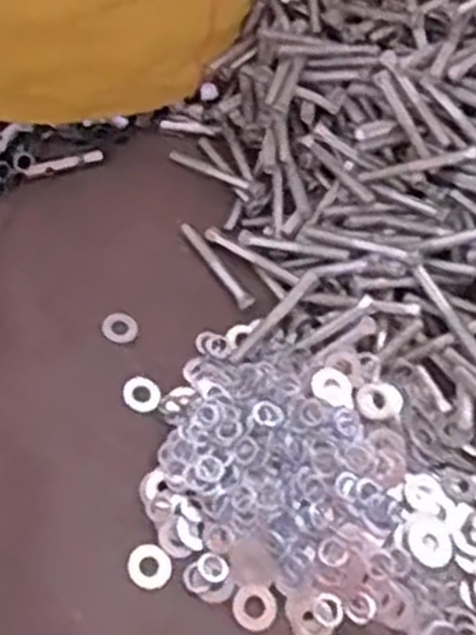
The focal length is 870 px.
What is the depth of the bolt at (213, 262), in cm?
44.0
